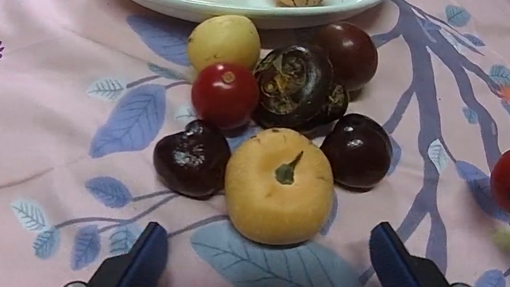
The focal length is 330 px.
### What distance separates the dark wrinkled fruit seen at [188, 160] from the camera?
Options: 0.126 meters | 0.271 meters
0.126 meters

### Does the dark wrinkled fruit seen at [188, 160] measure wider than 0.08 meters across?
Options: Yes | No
No

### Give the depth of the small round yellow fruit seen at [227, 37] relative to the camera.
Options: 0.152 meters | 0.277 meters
0.152 meters

